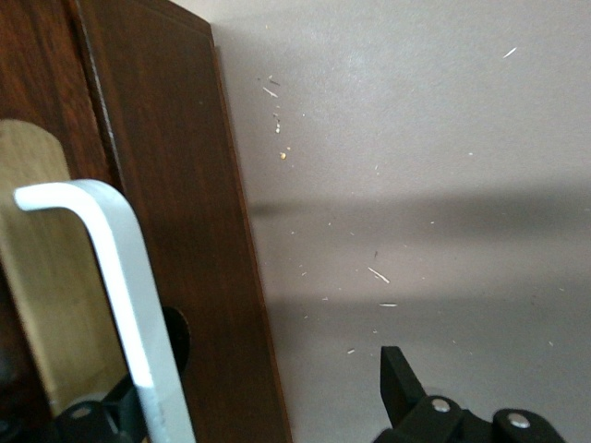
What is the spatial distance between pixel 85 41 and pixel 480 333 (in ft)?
0.87

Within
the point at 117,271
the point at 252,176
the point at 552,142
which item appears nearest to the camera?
the point at 117,271

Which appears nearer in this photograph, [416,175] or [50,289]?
[50,289]

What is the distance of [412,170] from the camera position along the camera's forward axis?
8.71 inches

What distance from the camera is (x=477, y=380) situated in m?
0.24

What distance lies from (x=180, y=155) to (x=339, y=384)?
20.4 centimetres

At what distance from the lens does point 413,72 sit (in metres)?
0.21

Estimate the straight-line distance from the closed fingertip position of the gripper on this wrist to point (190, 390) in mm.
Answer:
50

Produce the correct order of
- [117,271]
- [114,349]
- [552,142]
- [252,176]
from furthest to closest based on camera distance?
[252,176] → [552,142] → [114,349] → [117,271]

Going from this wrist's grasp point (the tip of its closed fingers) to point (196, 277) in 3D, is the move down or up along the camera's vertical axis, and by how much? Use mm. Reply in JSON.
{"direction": "up", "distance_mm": 34}

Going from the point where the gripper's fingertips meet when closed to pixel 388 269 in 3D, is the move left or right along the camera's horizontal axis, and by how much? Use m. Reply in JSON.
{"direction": "right", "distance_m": 0.071}

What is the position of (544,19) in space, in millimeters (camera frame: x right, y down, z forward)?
(127, -106, 184)

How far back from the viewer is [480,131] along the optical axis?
0.20 meters

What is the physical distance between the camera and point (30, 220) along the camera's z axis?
0.11 meters

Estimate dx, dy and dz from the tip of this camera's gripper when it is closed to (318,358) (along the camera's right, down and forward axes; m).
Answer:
(0.025, 0.040, 0.110)

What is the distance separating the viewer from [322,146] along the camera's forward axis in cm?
23.4

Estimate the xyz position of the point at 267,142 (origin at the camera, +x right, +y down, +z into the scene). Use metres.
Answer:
(-0.021, -0.057, 0.245)

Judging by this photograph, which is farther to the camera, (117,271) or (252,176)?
(252,176)

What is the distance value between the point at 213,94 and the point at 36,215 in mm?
145

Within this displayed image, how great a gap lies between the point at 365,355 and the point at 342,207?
0.11m

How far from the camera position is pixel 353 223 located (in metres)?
0.24

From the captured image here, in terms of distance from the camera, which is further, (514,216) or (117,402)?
(514,216)

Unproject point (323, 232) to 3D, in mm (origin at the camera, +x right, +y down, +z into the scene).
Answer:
(17, 5, 249)

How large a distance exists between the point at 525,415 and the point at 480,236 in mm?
138

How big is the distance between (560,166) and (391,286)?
12.1 centimetres

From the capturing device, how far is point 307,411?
290mm

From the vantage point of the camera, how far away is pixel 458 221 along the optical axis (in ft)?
0.72
